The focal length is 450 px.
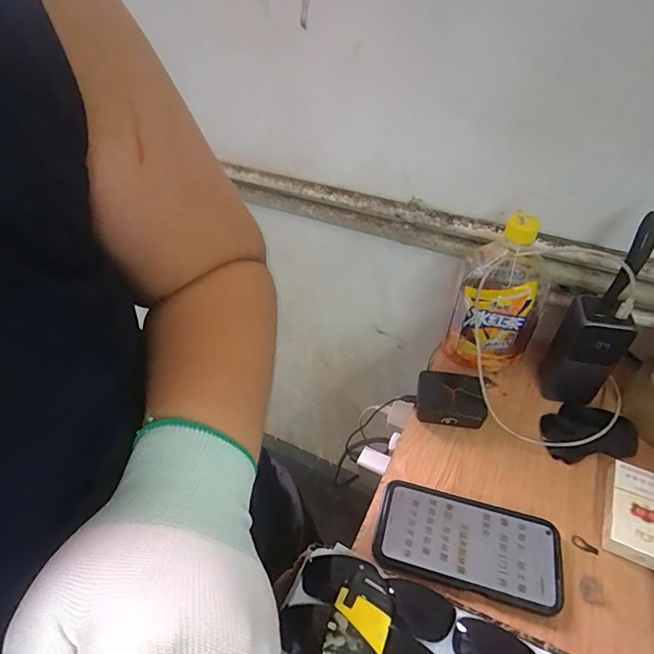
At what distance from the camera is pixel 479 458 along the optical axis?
493 mm

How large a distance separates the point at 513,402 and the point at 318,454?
0.704 meters

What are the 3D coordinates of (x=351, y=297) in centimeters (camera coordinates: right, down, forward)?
(4.0, -5.0, 75.0)

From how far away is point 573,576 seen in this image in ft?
1.342

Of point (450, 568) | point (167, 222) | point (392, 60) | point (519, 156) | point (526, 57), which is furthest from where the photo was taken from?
point (519, 156)

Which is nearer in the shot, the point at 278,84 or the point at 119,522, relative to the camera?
the point at 119,522

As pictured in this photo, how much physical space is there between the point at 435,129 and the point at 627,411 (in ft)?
1.318

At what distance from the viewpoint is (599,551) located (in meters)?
0.424

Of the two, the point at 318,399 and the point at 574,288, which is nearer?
the point at 574,288

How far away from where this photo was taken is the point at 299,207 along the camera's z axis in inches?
24.70

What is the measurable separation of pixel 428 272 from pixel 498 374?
169 mm

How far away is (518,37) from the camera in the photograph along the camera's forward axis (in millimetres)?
346

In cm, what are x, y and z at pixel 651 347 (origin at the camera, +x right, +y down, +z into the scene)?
(39.8, 2.5, 55.5)

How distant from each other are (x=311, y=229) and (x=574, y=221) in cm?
35.6

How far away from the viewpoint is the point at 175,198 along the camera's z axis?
10.16 inches

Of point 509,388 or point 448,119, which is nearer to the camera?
point 448,119

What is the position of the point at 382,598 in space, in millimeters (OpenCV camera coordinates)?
(38, 186, 310)

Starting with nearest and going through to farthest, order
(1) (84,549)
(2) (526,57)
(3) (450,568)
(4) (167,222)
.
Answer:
(1) (84,549)
(4) (167,222)
(2) (526,57)
(3) (450,568)

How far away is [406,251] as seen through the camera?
62.8cm

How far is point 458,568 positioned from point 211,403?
0.307m

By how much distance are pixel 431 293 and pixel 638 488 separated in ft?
1.103

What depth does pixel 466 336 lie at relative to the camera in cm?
53.8

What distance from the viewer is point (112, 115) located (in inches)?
8.57
